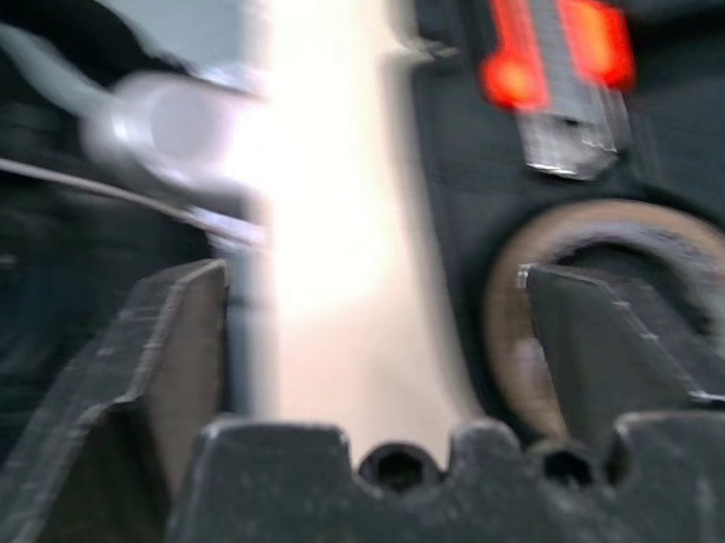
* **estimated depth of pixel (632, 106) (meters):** 0.137
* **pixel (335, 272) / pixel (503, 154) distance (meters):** 0.065
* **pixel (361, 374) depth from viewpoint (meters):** 0.165
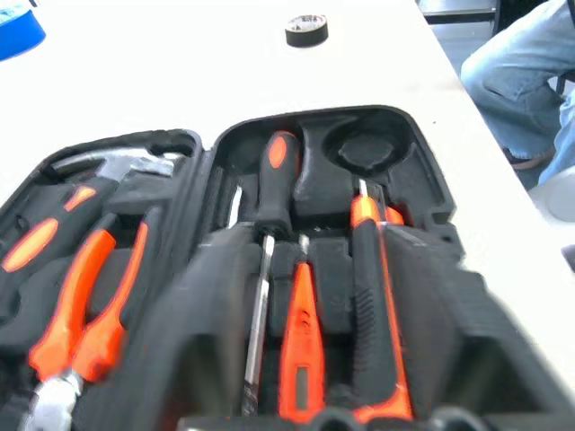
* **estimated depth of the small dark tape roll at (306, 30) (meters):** 0.391
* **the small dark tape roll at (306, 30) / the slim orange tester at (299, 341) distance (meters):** 0.354
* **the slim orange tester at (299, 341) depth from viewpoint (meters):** 0.153
